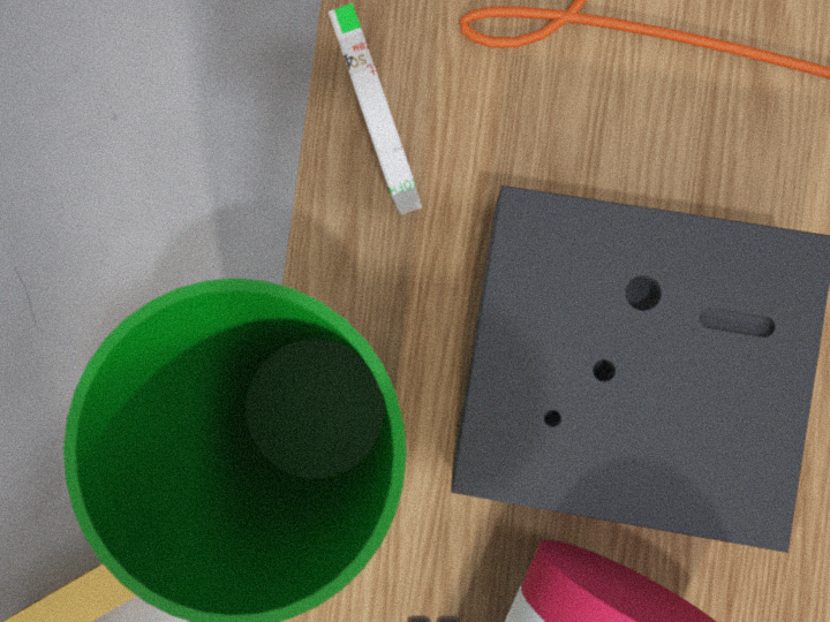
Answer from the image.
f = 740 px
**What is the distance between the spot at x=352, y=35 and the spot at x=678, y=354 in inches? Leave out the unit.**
6

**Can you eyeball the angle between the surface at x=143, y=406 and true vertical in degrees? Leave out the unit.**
7

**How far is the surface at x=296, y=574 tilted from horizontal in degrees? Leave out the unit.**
83

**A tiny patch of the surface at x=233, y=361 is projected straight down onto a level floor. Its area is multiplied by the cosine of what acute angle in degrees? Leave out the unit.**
83

